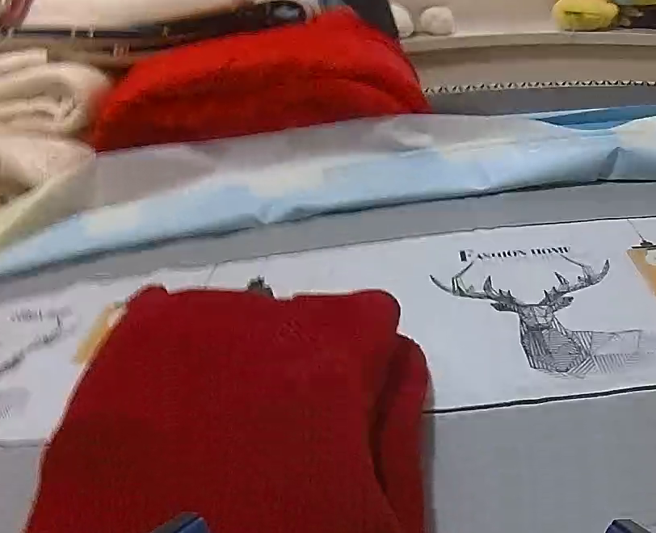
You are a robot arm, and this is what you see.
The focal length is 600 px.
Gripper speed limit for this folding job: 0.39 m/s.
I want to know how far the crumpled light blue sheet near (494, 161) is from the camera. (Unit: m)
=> Looks like 0.864 m.
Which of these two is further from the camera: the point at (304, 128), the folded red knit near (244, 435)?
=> The point at (304, 128) is the farther one.
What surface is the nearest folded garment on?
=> Grey fabric with a white printed band
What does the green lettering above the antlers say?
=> The lettering is black; it says "Fashion Home".
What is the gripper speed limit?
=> The gripper speed limit is 0.39 m/s.
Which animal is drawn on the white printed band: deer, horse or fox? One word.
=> Deer
